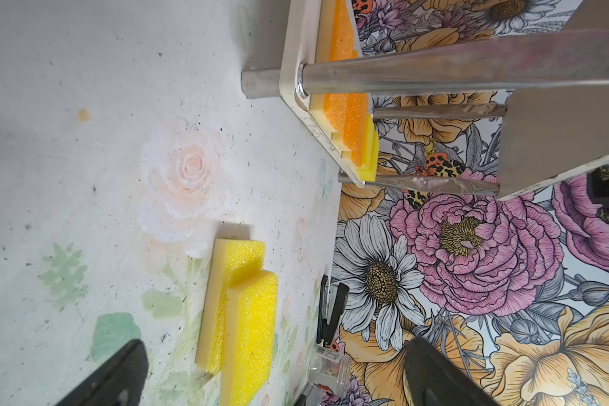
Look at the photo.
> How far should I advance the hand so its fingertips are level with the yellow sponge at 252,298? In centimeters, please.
12.4 centimeters from the fingertips.
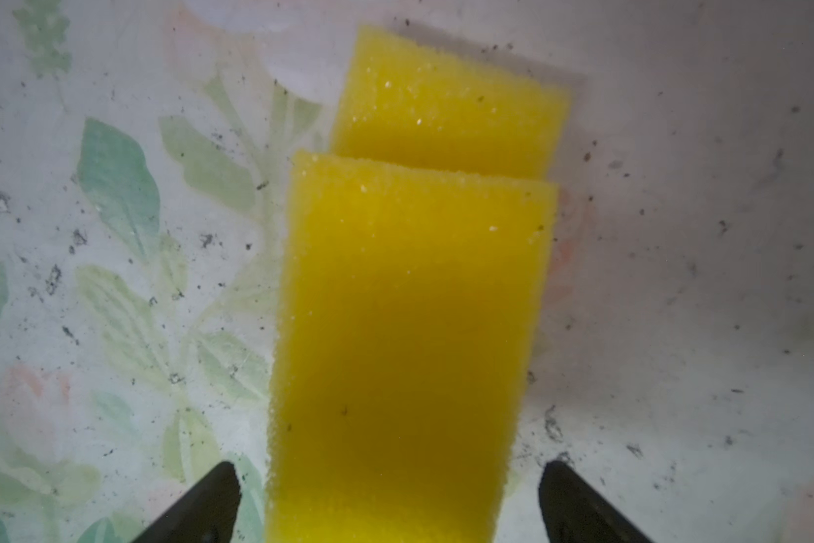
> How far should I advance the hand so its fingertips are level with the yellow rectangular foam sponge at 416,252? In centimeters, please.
1.7 centimeters from the fingertips.
